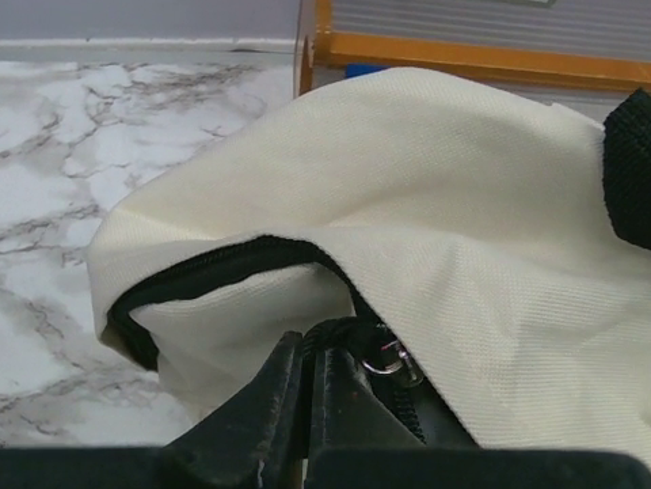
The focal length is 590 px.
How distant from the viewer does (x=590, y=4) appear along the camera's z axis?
0.486 m

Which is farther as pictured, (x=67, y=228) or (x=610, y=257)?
(x=67, y=228)

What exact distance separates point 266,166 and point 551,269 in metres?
0.093

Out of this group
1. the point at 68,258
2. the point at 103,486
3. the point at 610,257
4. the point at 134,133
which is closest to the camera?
the point at 103,486

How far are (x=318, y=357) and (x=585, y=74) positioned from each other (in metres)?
0.393

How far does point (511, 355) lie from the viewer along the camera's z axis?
147 millimetres

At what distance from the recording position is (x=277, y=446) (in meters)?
0.079

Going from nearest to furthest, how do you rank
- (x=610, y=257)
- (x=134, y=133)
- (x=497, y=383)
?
(x=497, y=383)
(x=610, y=257)
(x=134, y=133)

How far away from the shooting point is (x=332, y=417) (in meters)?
0.088

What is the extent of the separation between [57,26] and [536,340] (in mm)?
580

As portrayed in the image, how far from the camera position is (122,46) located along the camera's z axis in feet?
1.946

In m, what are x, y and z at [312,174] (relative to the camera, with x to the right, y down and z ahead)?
(-0.004, -0.022, 0.186)

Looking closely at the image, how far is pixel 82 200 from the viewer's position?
508mm

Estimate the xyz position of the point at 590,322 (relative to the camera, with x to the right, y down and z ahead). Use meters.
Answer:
(0.072, 0.021, 0.156)

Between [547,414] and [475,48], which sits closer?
[547,414]

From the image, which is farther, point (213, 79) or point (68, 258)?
point (213, 79)

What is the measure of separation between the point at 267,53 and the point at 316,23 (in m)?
0.224

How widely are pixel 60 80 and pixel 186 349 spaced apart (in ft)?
1.590

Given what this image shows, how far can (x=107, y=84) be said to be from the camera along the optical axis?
56.8cm

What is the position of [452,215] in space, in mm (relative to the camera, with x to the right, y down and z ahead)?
(38, -9, 174)

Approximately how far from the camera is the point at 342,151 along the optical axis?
181 mm

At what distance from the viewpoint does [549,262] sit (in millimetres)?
166
